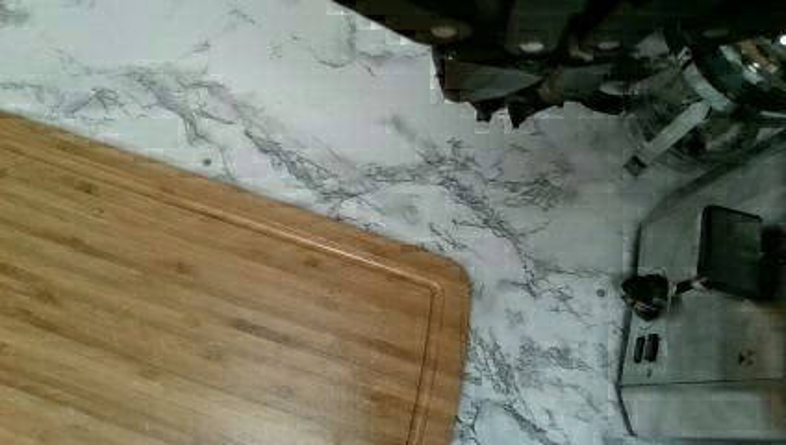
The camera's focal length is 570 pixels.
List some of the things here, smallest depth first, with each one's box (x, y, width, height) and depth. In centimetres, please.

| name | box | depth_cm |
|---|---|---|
| silver kitchen appliance | [619, 137, 167, 304] | 27.4 |
| wooden cutting board | [0, 115, 469, 330] | 35.9 |

